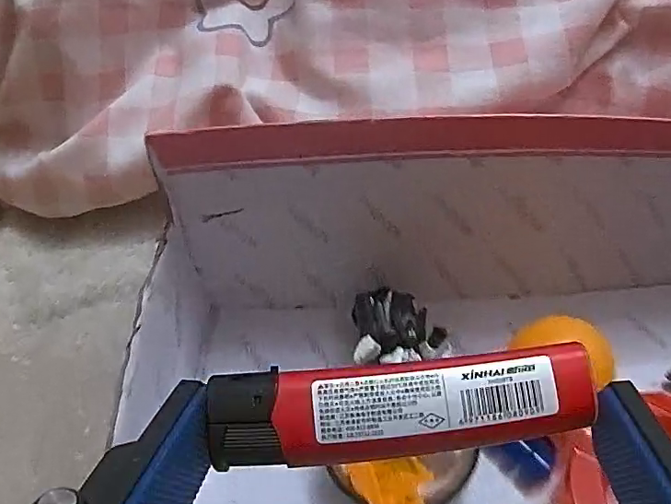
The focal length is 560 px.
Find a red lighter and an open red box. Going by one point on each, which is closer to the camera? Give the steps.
Red lighter: pixel (406, 416), depth ≈ 10.8 cm
Open red box: pixel (503, 152), depth ≈ 17.9 cm
Compare the depths: 10.8 < 17.9
Closer to the camera: red lighter
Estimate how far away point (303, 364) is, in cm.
21.1
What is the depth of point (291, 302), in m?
0.226
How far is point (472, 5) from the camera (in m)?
0.260
